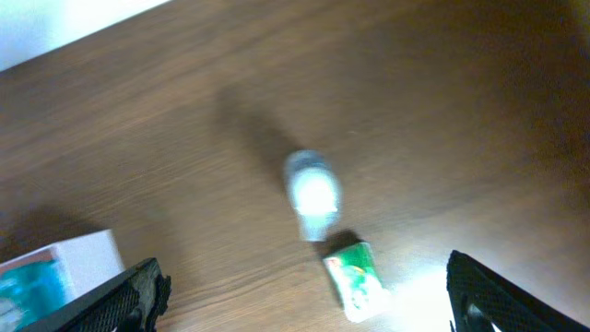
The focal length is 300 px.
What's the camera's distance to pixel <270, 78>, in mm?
About 418 millimeters from the camera.
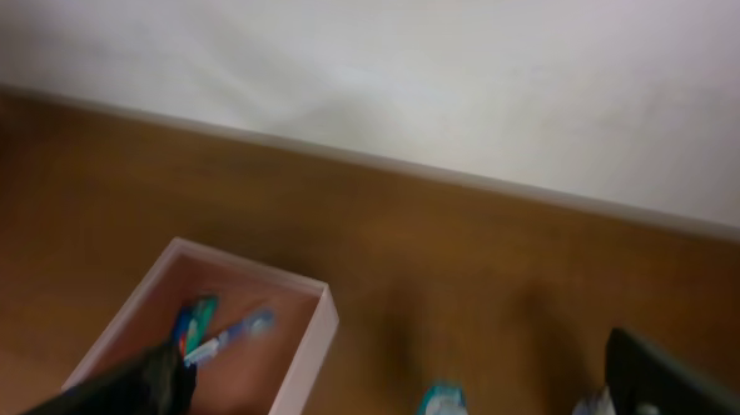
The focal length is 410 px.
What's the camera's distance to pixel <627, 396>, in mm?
About 80 millimeters from the camera.
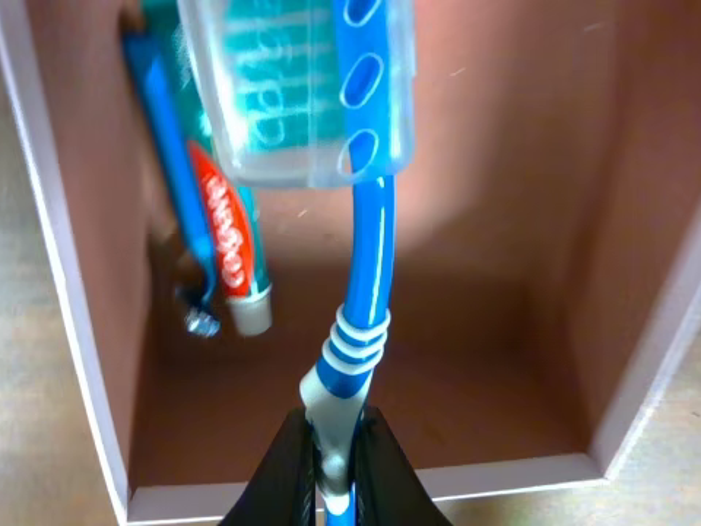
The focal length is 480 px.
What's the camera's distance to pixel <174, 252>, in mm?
About 211 millimeters from the camera.
